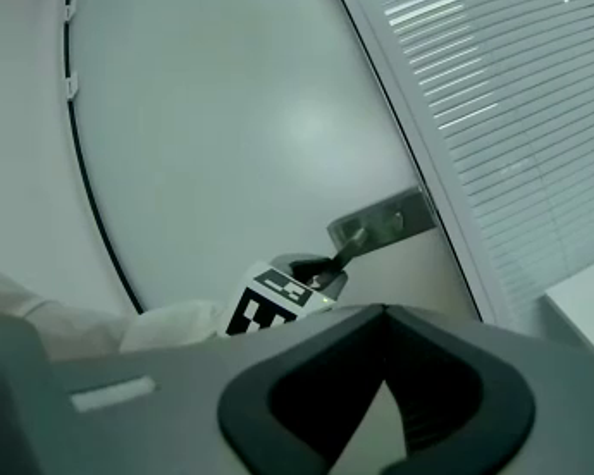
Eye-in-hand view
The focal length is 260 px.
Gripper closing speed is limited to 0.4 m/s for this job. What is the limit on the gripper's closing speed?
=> 0.4 m/s
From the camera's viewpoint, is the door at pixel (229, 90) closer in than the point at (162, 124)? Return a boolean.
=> true
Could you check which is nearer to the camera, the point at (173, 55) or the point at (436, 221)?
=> the point at (436, 221)
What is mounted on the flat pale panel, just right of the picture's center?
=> a door handle
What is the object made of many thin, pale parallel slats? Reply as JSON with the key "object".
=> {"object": "window blinds"}
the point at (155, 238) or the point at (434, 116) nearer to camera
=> the point at (434, 116)
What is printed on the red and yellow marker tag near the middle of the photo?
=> The tag isn't red and yellow; it has a black and white pattern of blocky squares.
